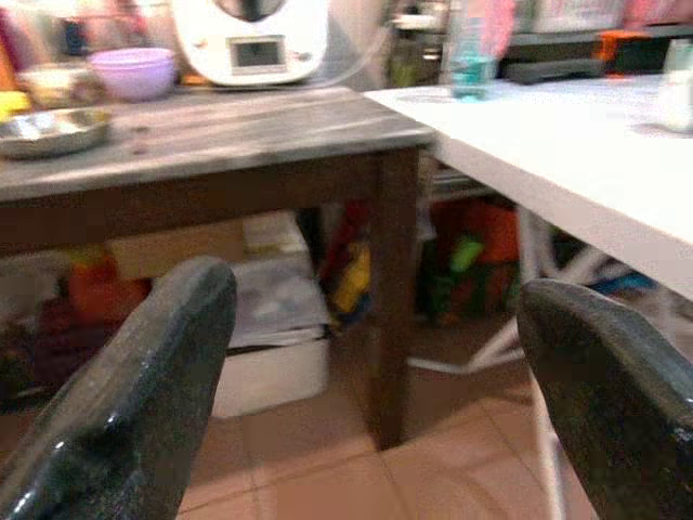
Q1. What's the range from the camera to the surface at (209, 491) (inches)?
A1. 35.1 in.

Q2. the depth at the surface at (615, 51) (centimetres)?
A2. 89.3 cm.

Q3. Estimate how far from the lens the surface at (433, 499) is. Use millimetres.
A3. 863 mm.

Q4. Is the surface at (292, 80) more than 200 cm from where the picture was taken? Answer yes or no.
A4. No.

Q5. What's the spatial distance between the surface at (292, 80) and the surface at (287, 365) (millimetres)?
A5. 608 mm.

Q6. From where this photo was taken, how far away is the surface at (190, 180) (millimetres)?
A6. 539 mm.

